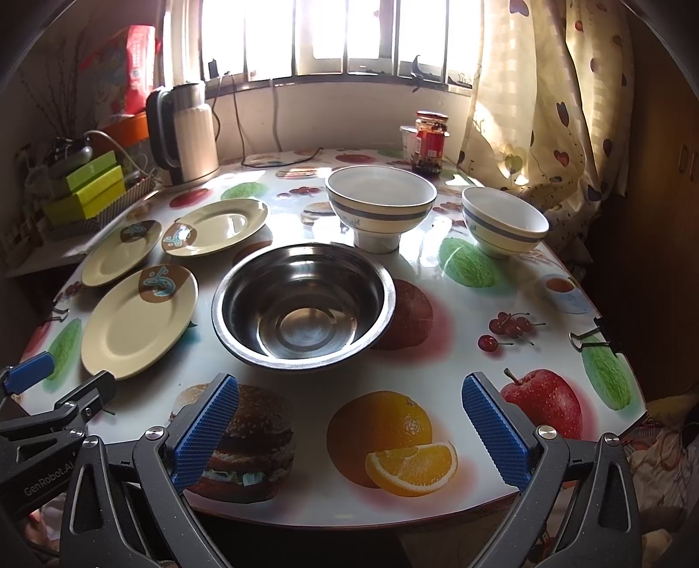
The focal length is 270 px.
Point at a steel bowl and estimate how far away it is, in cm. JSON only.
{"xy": [304, 302], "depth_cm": 22.3}
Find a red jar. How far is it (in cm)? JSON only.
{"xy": [430, 142], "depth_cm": 45.3}
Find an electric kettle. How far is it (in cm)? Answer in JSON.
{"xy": [188, 131], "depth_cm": 39.6}
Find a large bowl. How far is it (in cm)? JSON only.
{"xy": [379, 206], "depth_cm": 21.6}
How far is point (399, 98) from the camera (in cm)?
58.9
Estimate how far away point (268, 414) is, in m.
0.156
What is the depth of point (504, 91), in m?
0.422
